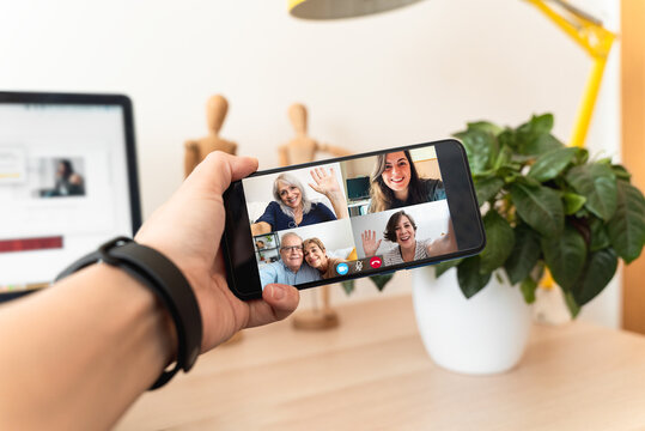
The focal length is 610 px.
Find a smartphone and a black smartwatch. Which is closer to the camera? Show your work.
Smartphone: at (351, 218), depth ≈ 39.3 cm
Black smartwatch: at (163, 290), depth ≈ 30.3 cm
Depths: 30.3 < 39.3
Answer: black smartwatch
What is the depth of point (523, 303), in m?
0.49
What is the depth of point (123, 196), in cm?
52.0
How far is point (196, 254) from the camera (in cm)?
36.2
